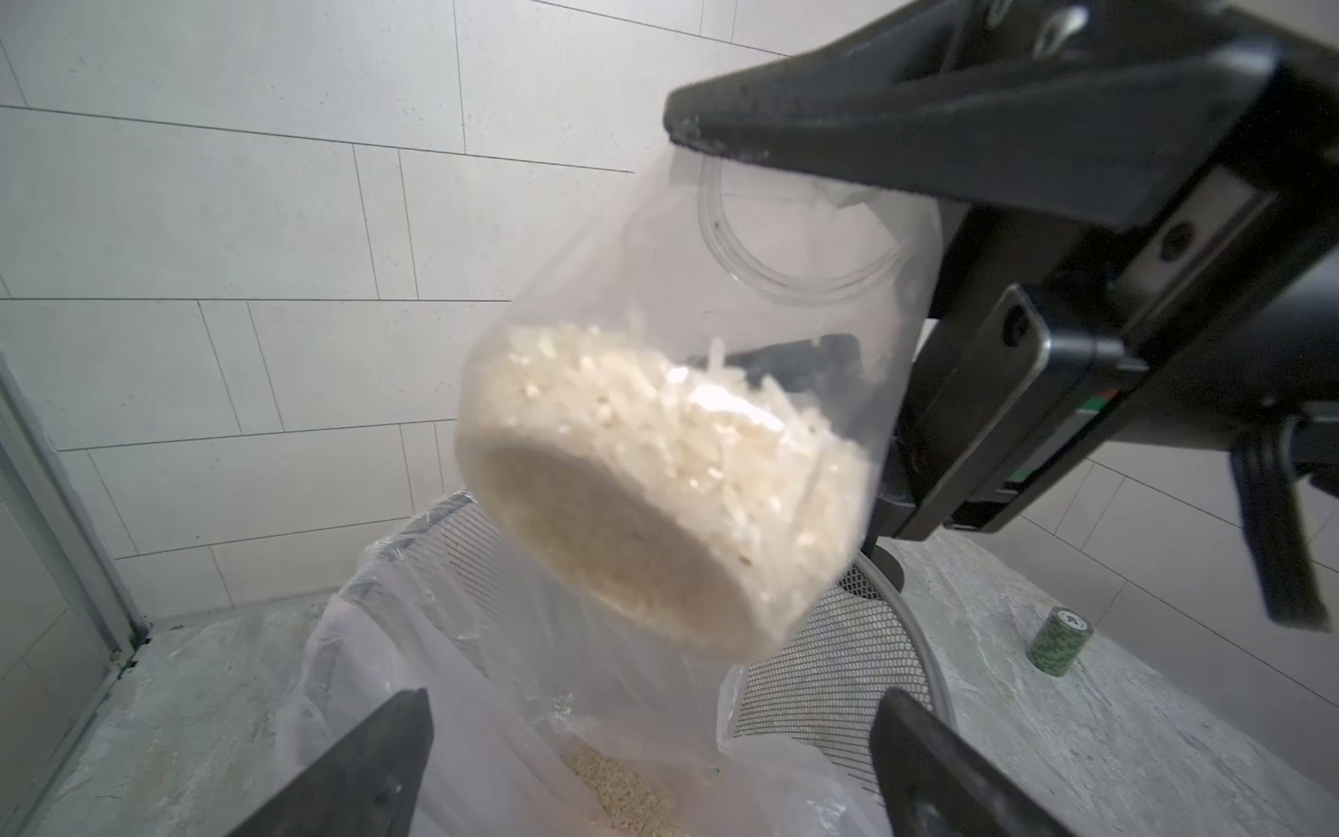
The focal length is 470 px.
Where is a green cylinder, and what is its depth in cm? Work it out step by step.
Pixel: (1057, 643)
Opposite edges: (1040, 670), (1077, 614)
Apparent size = √((1077 − 1040)² + (670 − 614)²) = 67 px
True size ≈ 7.4 cm
Distance from the camera = focal length × true size / apparent size = 470 × 7.4 / 67 = 51.9 cm
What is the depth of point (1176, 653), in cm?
62.5
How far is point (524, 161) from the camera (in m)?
0.48
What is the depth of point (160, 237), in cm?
42.7
